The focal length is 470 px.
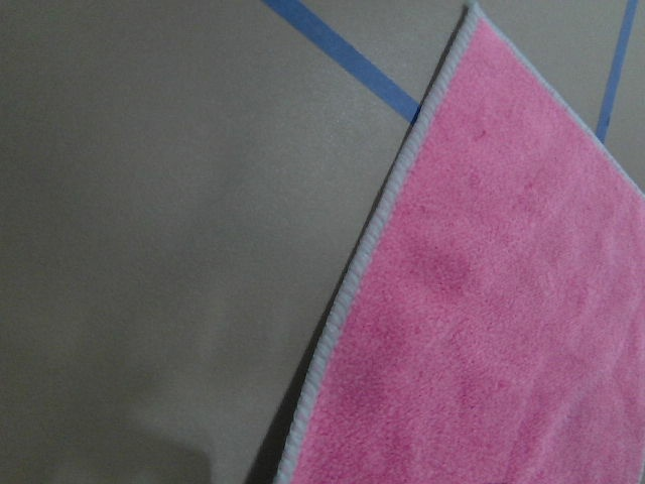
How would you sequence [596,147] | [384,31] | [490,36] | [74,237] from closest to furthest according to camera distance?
[74,237] < [384,31] < [490,36] < [596,147]

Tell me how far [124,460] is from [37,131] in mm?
97

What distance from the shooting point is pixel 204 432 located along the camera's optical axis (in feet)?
0.49

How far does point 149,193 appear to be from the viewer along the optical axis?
0.14m

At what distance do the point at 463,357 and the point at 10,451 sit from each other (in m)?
0.16

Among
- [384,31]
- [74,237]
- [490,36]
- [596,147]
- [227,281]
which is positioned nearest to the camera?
[74,237]

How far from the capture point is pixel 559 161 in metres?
0.24

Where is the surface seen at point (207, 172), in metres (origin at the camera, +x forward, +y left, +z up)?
(0.152, 0.038, 0.023)

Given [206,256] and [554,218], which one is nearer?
[206,256]

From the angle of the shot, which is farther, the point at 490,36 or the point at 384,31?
the point at 490,36

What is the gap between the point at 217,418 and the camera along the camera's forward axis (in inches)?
5.95

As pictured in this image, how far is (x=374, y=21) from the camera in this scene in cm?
18.9

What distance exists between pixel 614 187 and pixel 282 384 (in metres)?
0.23

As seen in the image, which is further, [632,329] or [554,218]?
[632,329]

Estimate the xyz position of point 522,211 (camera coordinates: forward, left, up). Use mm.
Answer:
(227, -97, 16)

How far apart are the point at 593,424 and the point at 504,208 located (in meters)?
0.13

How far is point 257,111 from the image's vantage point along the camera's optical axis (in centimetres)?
16.2

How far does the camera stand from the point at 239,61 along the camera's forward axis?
6.26 inches

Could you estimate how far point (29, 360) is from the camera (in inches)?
4.96

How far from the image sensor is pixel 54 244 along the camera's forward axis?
0.426ft

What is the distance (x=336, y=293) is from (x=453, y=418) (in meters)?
0.08

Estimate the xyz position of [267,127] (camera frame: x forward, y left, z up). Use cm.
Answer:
(16.3, 1.9, 4.1)

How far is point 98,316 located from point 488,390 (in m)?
0.16
